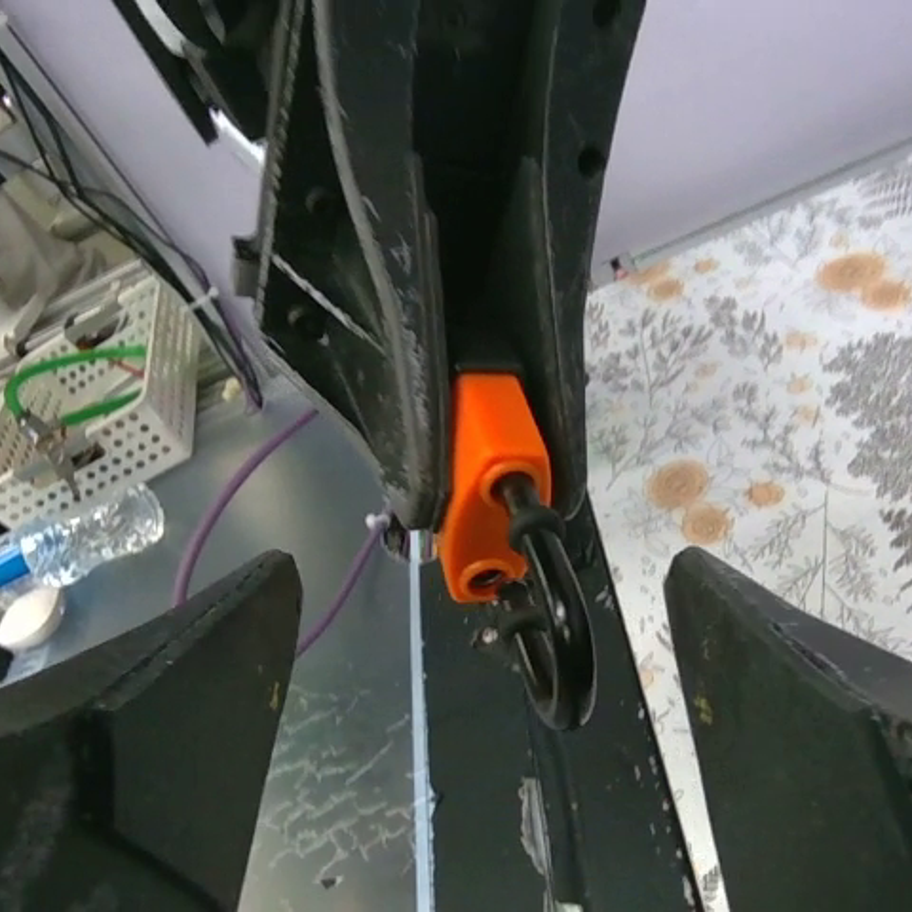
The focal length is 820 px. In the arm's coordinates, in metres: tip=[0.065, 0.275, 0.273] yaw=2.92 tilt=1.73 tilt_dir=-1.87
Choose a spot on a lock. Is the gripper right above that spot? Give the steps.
Lock: at (491, 474)
Where the gripper would land: (504, 599)
Gap right in the picture ≈ 0.007 m
Gap up in the picture ≈ 0.012 m
Picture right, in the arm's axes = (cos(yaw), sin(yaw)) = (cos(2.92), sin(2.92)) = (-0.976, 0.220)
Picture up, in the arm's axes = (-sin(yaw), cos(yaw)) = (-0.220, -0.976)
Move = gap right × picture right + gap up × picture up = 0.007 × (-0.976, 0.220) + 0.012 × (-0.220, -0.976) = (-0.009, -0.010) m
New position = tip + move = (0.065, 0.275) + (-0.009, -0.010) = (0.056, 0.265) m
Distance to move = √((-0.009)² + (-0.010)²) = 0.013 m
Lined up (within 0.02 m)? 0.013 < 0.02, so yes
